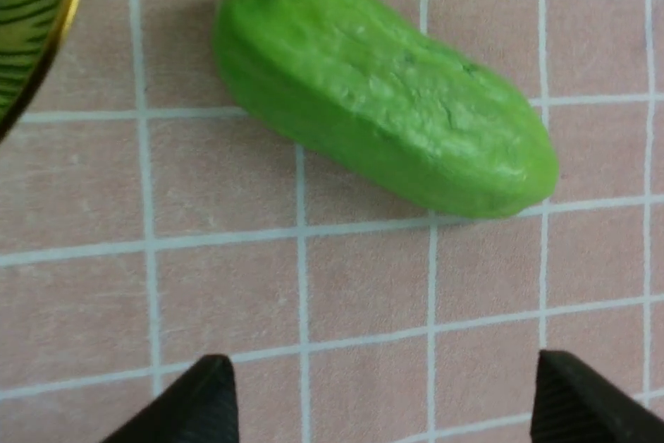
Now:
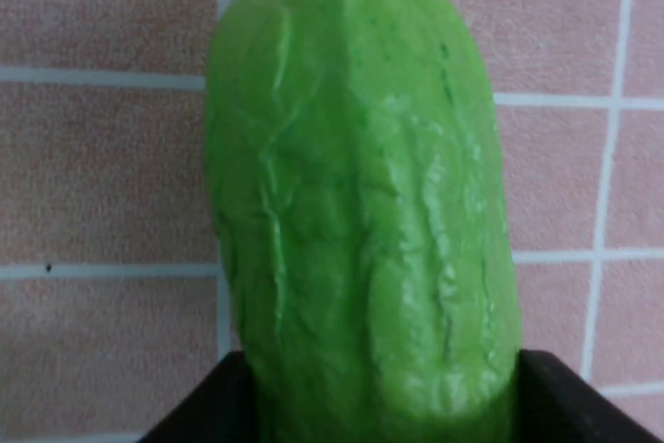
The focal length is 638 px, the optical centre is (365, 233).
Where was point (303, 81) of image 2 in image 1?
out of view
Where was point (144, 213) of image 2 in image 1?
out of view
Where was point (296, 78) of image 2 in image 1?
out of view
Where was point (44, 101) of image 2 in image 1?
out of view
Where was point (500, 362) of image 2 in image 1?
moved
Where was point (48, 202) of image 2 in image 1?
out of view
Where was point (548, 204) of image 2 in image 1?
out of view
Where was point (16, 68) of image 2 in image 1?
out of view
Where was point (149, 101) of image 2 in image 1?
out of view
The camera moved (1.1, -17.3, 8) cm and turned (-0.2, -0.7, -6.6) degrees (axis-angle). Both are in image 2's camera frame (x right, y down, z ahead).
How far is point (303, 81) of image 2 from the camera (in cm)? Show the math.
Same point in image 1: out of view, so can't triangulate
Estimated depth ≈ 8.8 cm
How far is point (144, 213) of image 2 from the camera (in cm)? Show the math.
Same point in image 1: out of view, so can't triangulate
Estimated depth ≈ 15.3 cm
